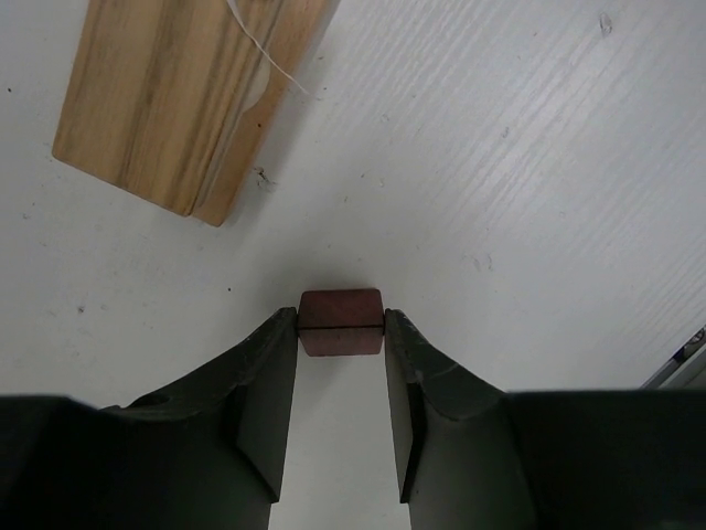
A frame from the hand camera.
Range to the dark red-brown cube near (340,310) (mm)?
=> 147mm.
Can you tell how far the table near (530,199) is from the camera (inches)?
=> The camera is 6.0in from the table near (530,199).
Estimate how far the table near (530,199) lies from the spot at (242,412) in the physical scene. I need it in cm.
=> Around 12.2cm.
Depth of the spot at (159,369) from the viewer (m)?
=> It's about 0.172m away.
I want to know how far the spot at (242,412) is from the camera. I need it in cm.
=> Its depth is about 7.8cm.
